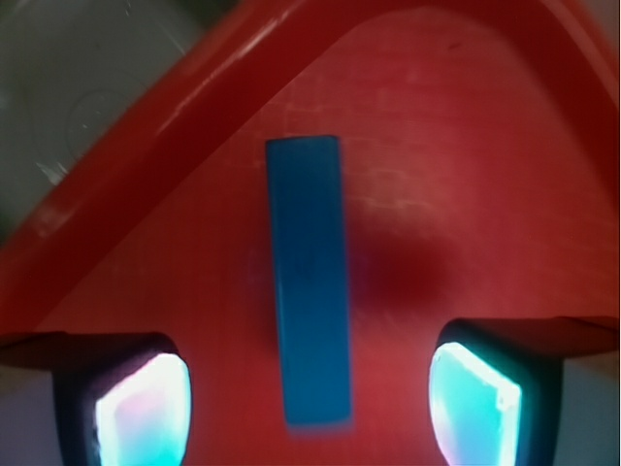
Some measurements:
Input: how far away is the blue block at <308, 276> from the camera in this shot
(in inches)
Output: 4.3 in
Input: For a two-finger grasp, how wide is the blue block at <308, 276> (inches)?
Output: 1.0 in
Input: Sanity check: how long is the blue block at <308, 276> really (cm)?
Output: 10.3 cm
